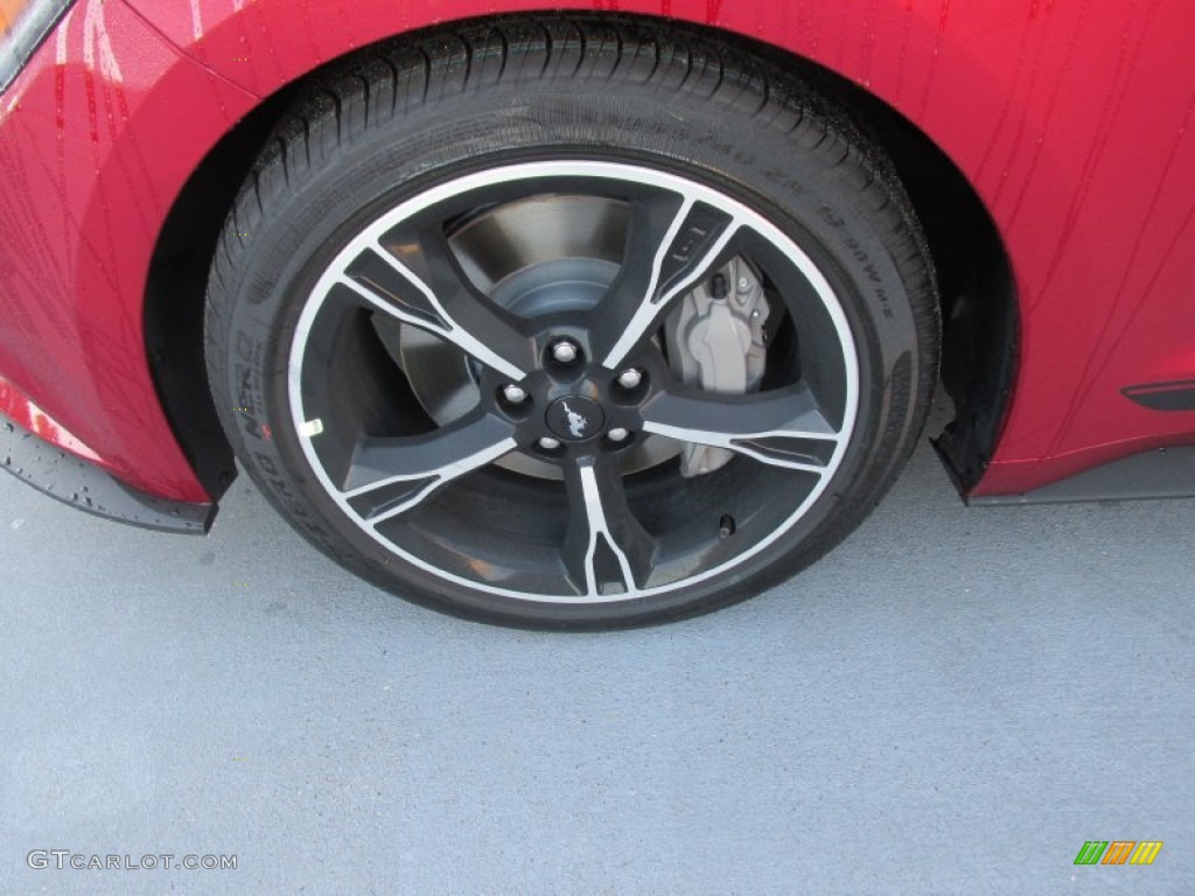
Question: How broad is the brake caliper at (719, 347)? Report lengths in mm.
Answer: 94mm or so.

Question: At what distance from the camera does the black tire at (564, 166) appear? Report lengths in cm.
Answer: About 126.8cm.

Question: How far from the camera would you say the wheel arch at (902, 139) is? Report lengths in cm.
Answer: Looks like 137.9cm.

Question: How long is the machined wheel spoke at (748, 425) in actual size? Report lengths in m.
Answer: Roughly 0.185m.

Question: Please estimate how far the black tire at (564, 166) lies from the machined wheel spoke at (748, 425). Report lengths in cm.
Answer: My estimate is 31.6cm.

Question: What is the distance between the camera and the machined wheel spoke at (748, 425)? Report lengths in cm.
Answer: Its depth is about 143.8cm.

